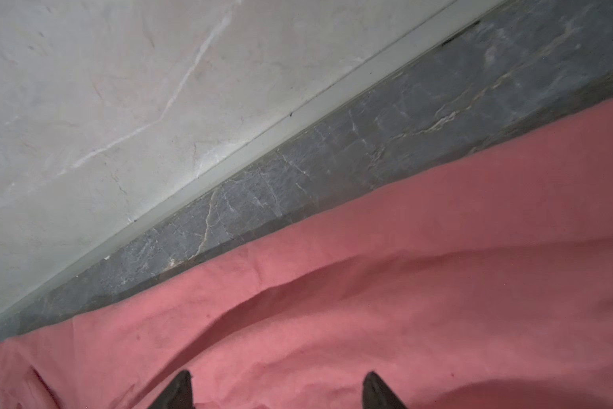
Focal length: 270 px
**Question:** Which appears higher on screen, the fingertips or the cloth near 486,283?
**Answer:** The cloth near 486,283

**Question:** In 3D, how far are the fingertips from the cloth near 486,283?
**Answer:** About 11.7 cm

